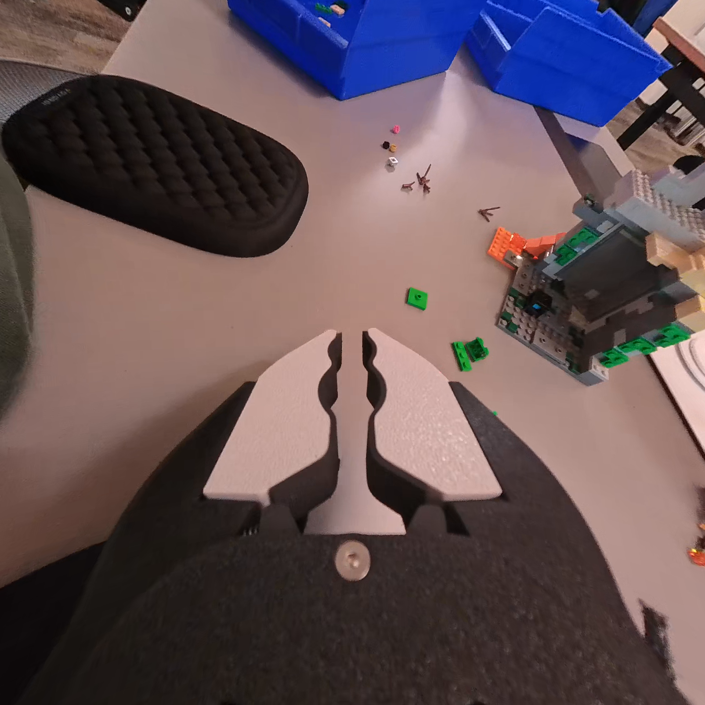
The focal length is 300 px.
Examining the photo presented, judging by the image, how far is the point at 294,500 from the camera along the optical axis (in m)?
0.068

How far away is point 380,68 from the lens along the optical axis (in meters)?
0.350

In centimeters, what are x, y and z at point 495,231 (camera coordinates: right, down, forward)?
(15.4, -13.0, 31.8)

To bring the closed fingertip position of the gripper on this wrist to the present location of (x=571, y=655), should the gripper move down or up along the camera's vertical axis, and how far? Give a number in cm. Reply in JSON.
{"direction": "down", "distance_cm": 4.9}

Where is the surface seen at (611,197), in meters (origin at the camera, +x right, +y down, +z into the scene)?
(0.211, -0.126, 0.241)

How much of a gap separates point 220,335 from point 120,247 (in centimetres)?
8.6

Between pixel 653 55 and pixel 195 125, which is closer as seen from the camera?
pixel 195 125

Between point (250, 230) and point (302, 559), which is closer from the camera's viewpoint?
point (302, 559)

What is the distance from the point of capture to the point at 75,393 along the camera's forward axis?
14.7 cm

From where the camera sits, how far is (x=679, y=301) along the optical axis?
0.206 m

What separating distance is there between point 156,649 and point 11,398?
0.548 feet

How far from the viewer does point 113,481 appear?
0.137 meters

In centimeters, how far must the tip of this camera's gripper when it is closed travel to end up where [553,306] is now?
23.7

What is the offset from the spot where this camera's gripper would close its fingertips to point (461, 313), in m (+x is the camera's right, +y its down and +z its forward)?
(0.092, -0.024, 0.106)

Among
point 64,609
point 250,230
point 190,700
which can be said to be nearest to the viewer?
point 190,700

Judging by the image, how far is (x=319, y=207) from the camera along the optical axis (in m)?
0.255

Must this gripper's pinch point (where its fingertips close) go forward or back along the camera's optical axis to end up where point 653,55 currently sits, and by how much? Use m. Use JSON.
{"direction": "forward", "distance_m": 0.347}

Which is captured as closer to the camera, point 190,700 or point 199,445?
point 190,700

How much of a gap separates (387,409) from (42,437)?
16.3 centimetres

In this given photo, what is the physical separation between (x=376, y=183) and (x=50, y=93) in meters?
0.245

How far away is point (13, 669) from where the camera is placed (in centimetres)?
9.5

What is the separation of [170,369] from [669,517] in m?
0.361

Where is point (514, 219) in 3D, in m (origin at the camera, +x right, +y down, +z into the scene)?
(0.185, -0.152, 0.339)

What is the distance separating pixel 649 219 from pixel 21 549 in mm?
408

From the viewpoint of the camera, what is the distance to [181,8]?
1.063ft

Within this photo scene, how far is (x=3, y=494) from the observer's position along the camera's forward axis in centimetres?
12.5

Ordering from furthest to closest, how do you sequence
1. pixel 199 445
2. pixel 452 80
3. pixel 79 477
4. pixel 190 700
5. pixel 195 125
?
pixel 452 80 > pixel 195 125 > pixel 79 477 > pixel 199 445 > pixel 190 700
